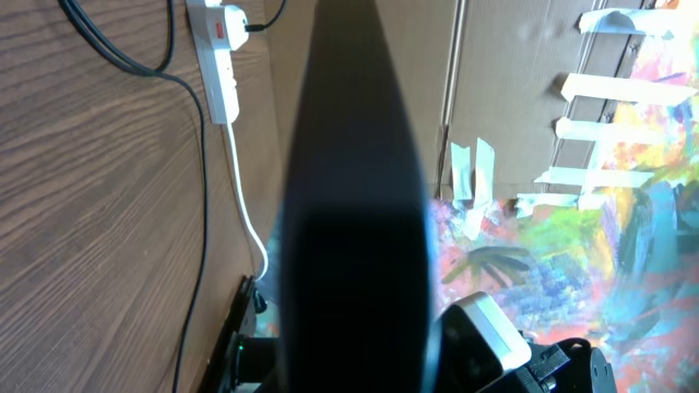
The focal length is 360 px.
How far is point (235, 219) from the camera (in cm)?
59.6
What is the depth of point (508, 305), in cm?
125.2
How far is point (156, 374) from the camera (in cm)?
36.2
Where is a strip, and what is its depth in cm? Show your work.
Position in the image: (591, 131)
Edges: (555, 127), (664, 139)
Size in the image = sqrt((664 - 555)^2 + (139 - 127)^2) = 110 px
True size ≈ 30.4 cm
Distance = focal length * true size / size in the image = 360 * 30.4 / 110 = 99.5 cm
